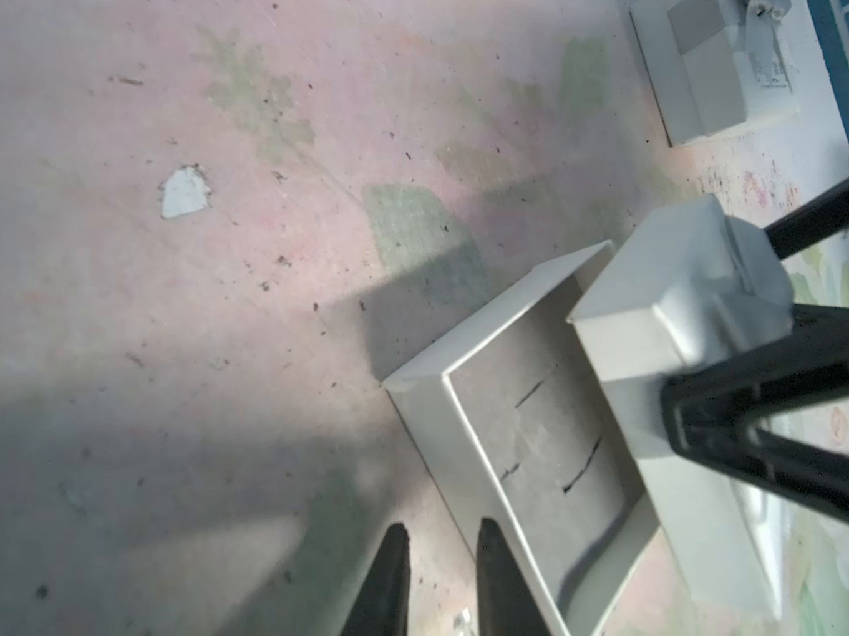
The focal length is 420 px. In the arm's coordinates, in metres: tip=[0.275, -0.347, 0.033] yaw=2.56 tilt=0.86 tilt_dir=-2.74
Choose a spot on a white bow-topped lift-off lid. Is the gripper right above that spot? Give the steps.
White bow-topped lift-off lid: pixel (679, 302)
Where the gripper would land: (407, 509)
Error right in the picture: about 0.029 m
Error up in the picture: about 0.044 m
Picture right, in the arm's axes = (cos(yaw), sin(yaw)) = (cos(2.56), sin(2.56)) = (-0.836, 0.549)
Picture up, in the arm's axes = (-sin(yaw), cos(yaw)) = (-0.549, -0.836)
Move = error right * picture right + error up * picture up = 0.029 * (-0.836, 0.549) + 0.044 * (-0.549, -0.836) = (-0.048, -0.021) m
Target = tip + move = (0.275, -0.347) + (-0.048, -0.021) = (0.227, -0.368) m
Distance to move = sqrt((-0.048)^2 + (-0.021)^2) = 0.052 m
Lined up (within 0.02 m)? 0.052 >= 0.02, so no
